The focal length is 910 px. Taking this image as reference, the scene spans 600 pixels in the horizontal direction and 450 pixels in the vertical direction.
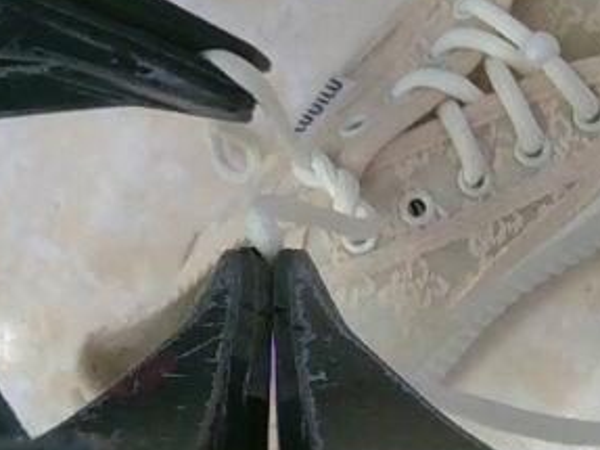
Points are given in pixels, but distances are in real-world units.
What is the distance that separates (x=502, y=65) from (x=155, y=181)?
17.5cm

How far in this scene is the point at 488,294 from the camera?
0.764ft

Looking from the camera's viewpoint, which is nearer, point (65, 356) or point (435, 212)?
point (435, 212)

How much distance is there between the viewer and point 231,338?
103 mm

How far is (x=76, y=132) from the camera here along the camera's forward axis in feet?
1.272

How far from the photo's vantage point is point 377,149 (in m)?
0.227

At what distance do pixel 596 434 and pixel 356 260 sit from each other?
0.093 m

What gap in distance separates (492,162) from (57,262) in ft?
0.735

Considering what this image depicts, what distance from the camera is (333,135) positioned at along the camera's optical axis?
237mm

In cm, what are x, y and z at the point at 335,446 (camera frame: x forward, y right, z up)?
(7.4, 0.3, -1.8)

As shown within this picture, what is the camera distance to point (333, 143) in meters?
0.234

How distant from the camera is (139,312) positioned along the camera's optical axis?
35.7cm

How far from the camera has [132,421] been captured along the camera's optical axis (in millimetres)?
81

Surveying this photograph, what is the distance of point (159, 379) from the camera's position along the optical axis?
0.092 m

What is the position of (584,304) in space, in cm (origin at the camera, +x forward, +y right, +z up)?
(26.5, 8.2, -2.3)

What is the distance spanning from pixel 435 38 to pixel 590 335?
3.81 inches

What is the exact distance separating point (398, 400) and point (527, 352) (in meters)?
0.195

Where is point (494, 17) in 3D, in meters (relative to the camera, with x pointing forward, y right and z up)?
(0.226, 0.049, 0.053)

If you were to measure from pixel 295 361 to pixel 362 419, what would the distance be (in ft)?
0.054
